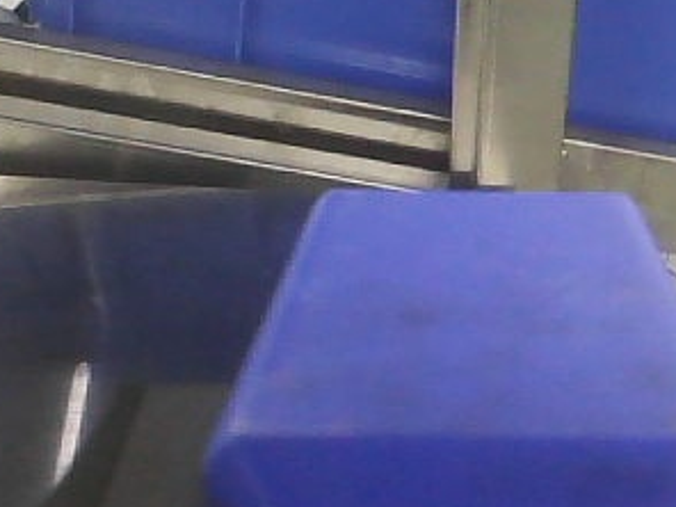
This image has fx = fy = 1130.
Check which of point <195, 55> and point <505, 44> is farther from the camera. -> Point <195, 55>
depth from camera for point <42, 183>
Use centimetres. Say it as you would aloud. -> Sixty-five centimetres
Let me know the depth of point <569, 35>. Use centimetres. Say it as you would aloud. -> Fifty-nine centimetres
